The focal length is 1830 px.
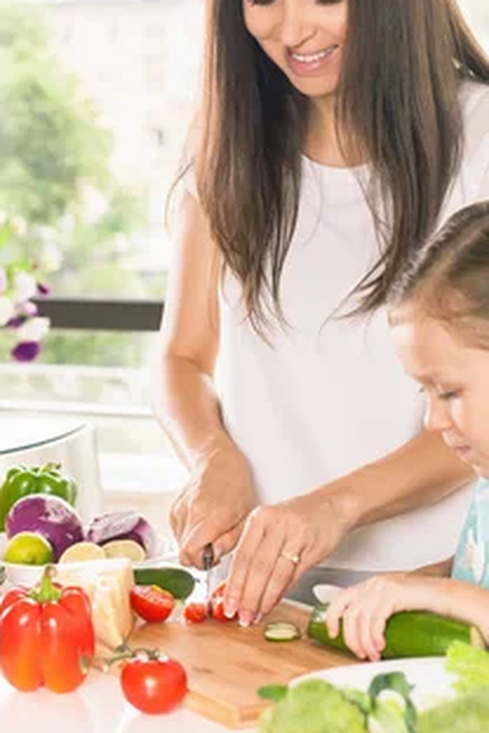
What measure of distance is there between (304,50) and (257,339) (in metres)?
0.38

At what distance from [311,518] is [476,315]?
31cm

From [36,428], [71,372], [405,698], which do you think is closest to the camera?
[405,698]

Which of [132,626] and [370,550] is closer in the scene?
[132,626]

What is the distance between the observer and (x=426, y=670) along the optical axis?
1.63 m

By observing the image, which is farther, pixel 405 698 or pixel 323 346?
pixel 323 346

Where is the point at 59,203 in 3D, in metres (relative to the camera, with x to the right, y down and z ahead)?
(-0.78, -0.69, 7.72)

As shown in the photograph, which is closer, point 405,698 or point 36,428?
point 405,698

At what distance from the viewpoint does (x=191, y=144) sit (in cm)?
243

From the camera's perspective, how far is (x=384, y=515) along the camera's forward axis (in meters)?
2.10

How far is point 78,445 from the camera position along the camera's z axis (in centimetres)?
330

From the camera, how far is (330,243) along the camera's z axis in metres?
2.28

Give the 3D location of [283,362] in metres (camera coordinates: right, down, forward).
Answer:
(0.05, 0.00, 2.27)

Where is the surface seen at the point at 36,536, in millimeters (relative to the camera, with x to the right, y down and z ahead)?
(-231, 189, 2034)

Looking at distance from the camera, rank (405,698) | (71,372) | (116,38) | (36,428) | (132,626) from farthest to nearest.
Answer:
(116,38)
(71,372)
(36,428)
(132,626)
(405,698)

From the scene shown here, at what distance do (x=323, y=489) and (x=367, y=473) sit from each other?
0.07 m

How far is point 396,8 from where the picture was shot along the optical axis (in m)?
2.09

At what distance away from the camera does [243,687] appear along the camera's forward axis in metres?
1.66

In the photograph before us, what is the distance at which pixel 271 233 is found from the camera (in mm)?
2284

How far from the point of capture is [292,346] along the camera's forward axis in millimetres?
2260

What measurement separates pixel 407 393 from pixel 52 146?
5.60 m

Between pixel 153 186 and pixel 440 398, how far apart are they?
4.80 meters

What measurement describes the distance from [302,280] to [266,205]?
0.34 ft
